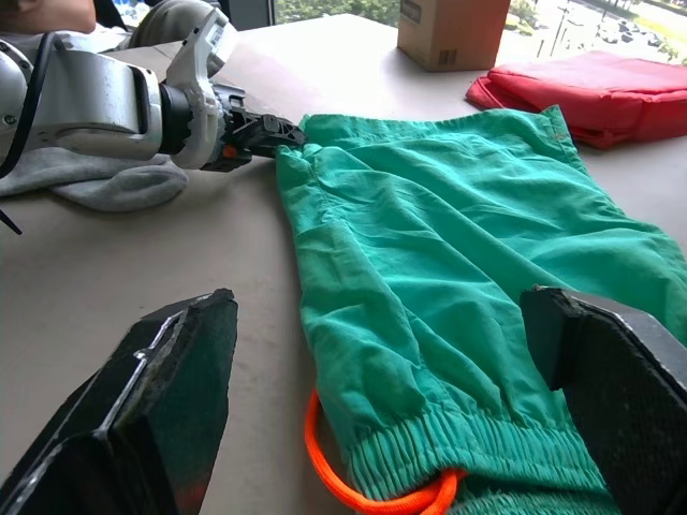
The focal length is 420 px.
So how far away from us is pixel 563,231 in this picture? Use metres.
Looks like 0.277 m.

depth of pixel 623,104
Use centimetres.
It's about 38.5 cm away.

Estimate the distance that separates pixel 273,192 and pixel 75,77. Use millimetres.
Straight line: 157 mm.

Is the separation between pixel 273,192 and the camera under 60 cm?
yes

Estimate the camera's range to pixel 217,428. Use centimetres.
I'd estimate 8.0 cm.

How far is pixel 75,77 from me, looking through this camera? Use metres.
About 0.237 m.

